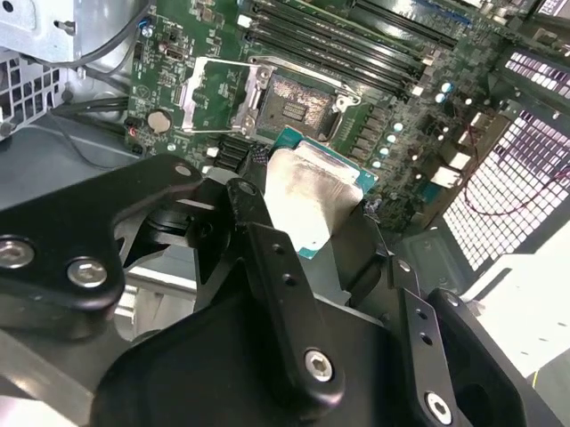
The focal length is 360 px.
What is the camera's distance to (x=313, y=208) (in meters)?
0.149

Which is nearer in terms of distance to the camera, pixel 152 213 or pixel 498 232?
pixel 152 213

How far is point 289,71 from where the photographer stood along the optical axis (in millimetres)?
295

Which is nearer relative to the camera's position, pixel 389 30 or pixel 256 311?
pixel 256 311

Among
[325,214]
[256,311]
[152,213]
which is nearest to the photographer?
[256,311]

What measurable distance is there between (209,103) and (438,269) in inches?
9.63

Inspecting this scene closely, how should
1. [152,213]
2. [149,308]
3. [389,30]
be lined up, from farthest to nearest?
[149,308] → [389,30] → [152,213]

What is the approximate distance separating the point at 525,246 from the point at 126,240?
0.787 ft

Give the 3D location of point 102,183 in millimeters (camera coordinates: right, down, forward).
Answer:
(-42, -7, 82)

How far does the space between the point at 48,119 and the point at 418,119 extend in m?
0.340

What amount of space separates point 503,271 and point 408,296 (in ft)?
0.623

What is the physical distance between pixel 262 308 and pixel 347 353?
0.071 ft

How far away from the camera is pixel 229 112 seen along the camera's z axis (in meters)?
0.319

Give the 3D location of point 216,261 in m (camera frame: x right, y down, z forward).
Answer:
(-0.020, 0.015, 0.105)

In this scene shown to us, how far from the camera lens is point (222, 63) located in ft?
0.969

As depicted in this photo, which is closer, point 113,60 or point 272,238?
point 272,238

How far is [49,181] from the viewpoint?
0.274 meters

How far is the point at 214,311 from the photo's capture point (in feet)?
0.234

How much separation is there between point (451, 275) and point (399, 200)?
10.8 centimetres

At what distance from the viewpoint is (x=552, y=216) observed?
21.9cm

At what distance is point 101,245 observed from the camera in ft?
0.219

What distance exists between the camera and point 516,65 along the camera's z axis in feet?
0.875

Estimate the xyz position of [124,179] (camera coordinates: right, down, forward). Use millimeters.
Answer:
(-39, -8, 87)
